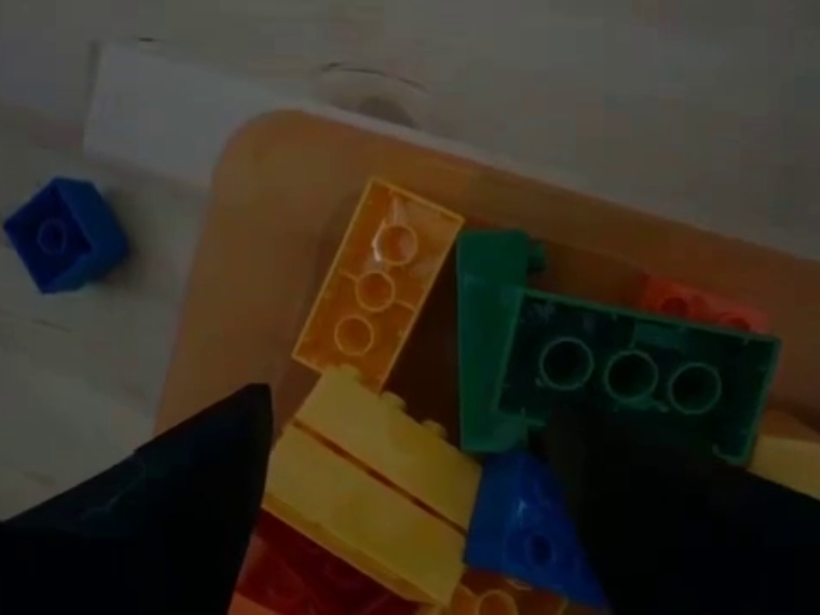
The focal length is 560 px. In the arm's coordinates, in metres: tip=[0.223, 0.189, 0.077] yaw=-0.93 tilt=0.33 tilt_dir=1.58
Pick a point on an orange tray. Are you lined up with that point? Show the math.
Orange tray: at (253, 204)
Going straight down, the gripper lands at: (448, 344)
Gap right in the image ≈ -0.077 m
Gap up in the image ≈ 0.041 m
Image right, in the arm's axes = (cos(yaw), sin(yaw)) = (cos(-0.93), sin(-0.93)) = (0.598, -0.802)
Image up, in the arm's axes = (-sin(yaw), cos(yaw)) = (0.802, 0.598)
Move = gap right · image right + gap up · image up = -0.077 · (0.598, -0.802) + 0.041 · (0.802, 0.598) = (-0.013, 0.086) m
New position = tip + move = (0.223, 0.189) + (-0.013, 0.086) = (0.210, 0.275) m
Length of the move = √((-0.013)² + 0.086²) = 0.087 m
Lined up (within 0.02 m)? 0.087 ≥ 0.02, so no
